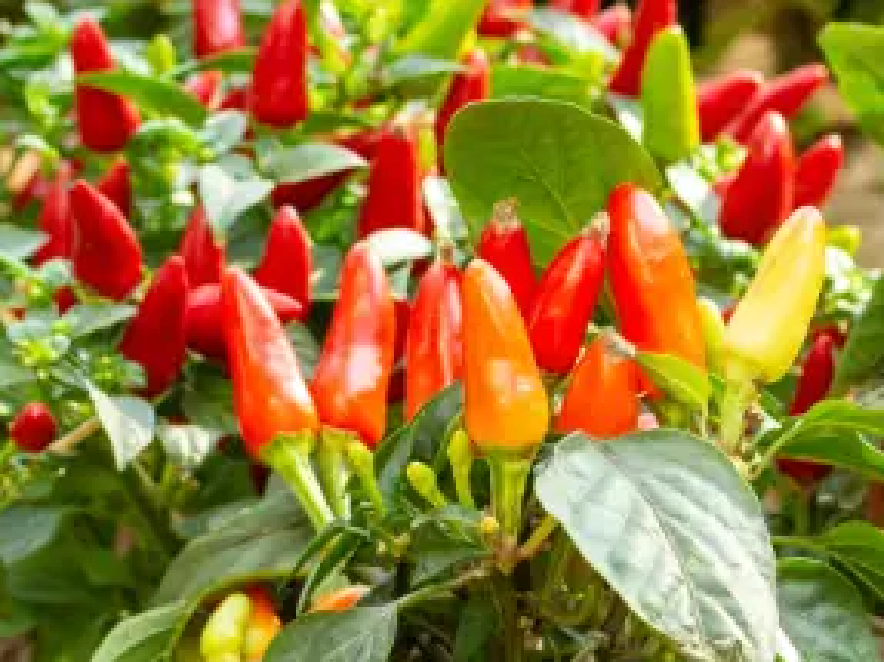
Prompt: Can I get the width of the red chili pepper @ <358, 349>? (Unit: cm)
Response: About 1.3cm across.

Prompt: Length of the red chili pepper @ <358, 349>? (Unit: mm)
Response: I'd guess 33mm.

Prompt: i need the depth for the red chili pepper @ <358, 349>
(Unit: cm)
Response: About 80.9cm.

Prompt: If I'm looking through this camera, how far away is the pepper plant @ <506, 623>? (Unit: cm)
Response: About 80.5cm.

